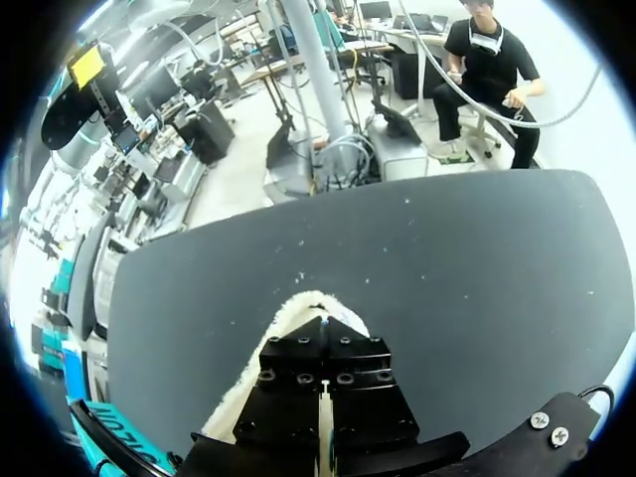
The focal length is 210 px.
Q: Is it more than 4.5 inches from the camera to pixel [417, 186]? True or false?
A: True.
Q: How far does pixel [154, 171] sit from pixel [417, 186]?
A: Around 76.0 inches, point to point.
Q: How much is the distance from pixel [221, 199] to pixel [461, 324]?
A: 66.5 inches or so.
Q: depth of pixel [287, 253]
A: I'd estimate 8.9 inches.
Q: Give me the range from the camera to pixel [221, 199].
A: 58.7 inches from the camera.
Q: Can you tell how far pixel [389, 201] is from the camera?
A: Depth: 8.8 inches.
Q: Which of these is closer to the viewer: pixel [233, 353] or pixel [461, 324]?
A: Pixel [461, 324], it seems.
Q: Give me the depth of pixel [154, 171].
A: It's about 49.7 inches away.
